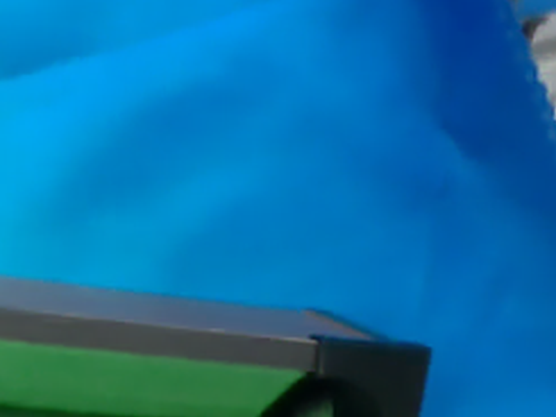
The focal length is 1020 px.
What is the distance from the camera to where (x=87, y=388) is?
28.3 cm

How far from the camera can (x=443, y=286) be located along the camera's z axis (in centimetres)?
40.7

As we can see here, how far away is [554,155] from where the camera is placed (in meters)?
0.372

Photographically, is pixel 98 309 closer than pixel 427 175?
Yes

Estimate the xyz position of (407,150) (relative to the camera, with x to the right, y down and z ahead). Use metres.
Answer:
(0.048, -0.021, 0.395)

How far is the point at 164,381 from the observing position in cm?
29.2

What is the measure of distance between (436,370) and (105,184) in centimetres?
15.3

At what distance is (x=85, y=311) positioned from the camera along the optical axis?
0.956ft

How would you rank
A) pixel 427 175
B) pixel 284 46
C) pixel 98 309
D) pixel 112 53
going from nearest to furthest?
pixel 98 309
pixel 112 53
pixel 284 46
pixel 427 175

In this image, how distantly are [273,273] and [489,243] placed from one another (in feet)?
0.294

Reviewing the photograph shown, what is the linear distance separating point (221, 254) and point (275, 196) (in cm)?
2.9

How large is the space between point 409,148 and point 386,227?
31 mm

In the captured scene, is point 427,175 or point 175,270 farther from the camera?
point 427,175

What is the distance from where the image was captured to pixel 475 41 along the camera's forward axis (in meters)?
0.376

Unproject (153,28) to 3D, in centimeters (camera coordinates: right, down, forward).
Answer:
(-4.3, -6.2, 35.3)

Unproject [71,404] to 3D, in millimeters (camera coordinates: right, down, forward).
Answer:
(-58, 55, 282)

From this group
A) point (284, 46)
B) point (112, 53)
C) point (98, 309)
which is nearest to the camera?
point (98, 309)

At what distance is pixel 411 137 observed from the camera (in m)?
0.395

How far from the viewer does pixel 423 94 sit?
395mm

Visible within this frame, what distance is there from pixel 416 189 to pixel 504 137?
3.6 centimetres

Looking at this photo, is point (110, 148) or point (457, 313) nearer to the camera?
point (110, 148)

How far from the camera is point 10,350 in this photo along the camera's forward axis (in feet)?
0.895

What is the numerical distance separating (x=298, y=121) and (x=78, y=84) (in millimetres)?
82
